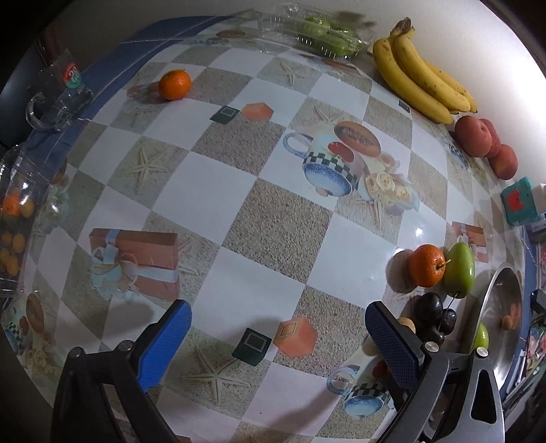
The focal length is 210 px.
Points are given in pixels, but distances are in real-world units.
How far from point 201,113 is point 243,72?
0.08 meters

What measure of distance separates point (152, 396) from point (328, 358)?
0.15 meters

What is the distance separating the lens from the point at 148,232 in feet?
0.47

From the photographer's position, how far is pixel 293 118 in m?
0.18

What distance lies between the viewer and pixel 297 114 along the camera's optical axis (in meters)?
0.18

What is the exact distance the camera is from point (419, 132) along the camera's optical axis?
0.20 m

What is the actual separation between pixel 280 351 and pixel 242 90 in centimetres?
24.8

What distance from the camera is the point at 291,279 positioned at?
5.81 inches

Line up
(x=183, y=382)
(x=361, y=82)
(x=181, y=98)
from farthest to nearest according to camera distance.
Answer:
(x=361, y=82) > (x=181, y=98) > (x=183, y=382)

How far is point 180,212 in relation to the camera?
14.8 cm

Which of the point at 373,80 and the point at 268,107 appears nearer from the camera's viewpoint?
the point at 268,107

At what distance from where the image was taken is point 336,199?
0.545ft

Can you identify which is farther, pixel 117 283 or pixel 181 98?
pixel 181 98

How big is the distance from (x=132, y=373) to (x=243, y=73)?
28.0cm

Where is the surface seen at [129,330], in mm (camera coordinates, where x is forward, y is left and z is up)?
(123, 114, -71)

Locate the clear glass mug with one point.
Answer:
[56, 99]

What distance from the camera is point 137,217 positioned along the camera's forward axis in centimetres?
14.3

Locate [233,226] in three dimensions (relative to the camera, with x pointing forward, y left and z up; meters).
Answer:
(0.151, 0.032, 0.010)
